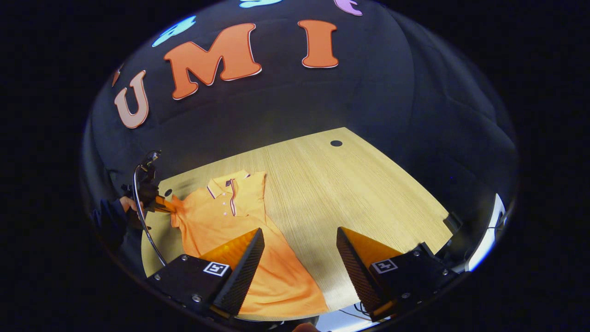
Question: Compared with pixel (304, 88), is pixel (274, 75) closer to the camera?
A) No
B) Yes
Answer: B) Yes

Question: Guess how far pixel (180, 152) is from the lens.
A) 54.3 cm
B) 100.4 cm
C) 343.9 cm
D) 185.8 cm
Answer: A) 54.3 cm

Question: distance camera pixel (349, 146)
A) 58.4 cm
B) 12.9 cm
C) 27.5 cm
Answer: A) 58.4 cm

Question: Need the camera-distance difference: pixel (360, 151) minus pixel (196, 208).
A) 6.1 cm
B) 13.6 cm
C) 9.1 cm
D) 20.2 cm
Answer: B) 13.6 cm

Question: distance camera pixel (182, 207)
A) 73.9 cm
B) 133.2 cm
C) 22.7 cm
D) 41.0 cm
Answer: D) 41.0 cm

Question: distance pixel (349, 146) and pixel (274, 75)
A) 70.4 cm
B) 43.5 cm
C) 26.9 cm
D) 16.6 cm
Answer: B) 43.5 cm

